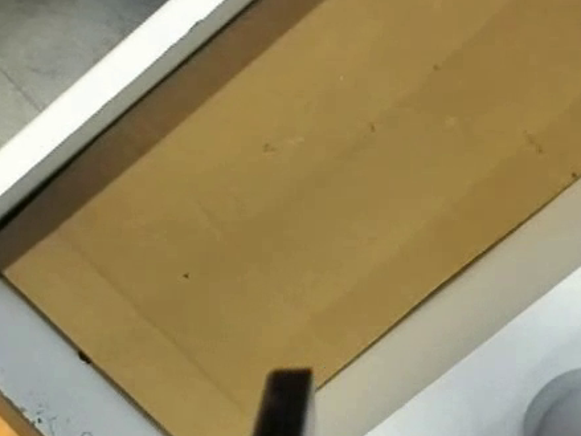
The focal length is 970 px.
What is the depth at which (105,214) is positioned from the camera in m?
0.426

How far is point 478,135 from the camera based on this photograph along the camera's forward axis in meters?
0.419

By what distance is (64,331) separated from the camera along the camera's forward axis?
0.437 meters

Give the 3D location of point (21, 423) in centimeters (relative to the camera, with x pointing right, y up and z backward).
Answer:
(-9.6, -7.5, -36.2)

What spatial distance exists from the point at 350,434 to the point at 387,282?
9.0 cm

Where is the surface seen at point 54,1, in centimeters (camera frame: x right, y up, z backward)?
(-20.1, 18.6, -89.6)

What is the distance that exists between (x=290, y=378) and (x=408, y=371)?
233 millimetres

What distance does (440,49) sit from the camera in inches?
16.15

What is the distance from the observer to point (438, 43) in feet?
1.344

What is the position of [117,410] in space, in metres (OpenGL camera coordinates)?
(-0.074, -0.084, -0.429)

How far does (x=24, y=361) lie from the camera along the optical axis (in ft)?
1.294

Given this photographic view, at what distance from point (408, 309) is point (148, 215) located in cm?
12.1

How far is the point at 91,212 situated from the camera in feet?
1.398

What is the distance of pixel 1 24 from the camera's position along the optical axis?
2.965ft

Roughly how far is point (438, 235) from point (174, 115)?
4.88 inches

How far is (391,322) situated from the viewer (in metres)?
0.436

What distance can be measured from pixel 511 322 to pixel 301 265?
12.1cm

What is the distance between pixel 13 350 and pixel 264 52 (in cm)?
15.6
